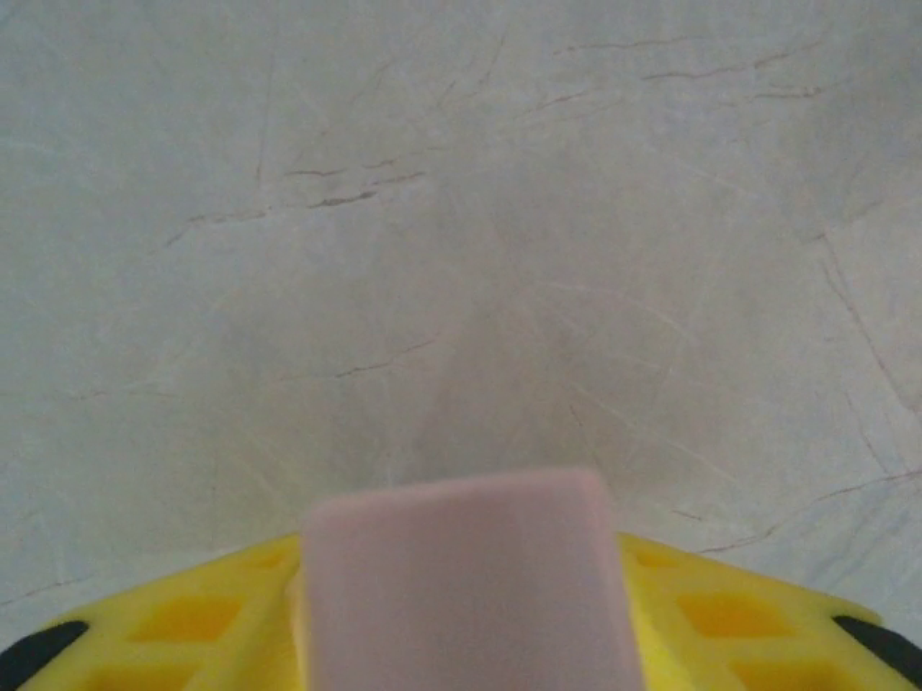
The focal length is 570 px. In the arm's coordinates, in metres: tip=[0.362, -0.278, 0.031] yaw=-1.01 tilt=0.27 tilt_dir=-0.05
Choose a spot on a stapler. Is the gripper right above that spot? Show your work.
Stapler: at (461, 577)
Spot straight below the gripper: (457, 561)
Offset right in the picture ≈ 0.000 m
Offset up in the picture ≈ 0.000 m
Picture right, in the arm's axes = (cos(yaw), sin(yaw)) = (cos(-1.01), sin(-1.01)) = (0.532, -0.847)
Picture up, in the arm's axes = (-sin(yaw), cos(yaw)) = (0.847, 0.532)
Move = offset right × picture right + offset up × picture up = 0.000 × (0.532, -0.847) + 0.000 × (0.847, 0.532) = (0.000, 0.000) m
New position = tip + move = (0.362, -0.278) + (0.000, 0.000) = (0.362, -0.278) m
Distance to move = √(0.000² + 0.000²) = 0.000 m
Lined up (within 0.02 m)? 0.000 < 0.02, so yes
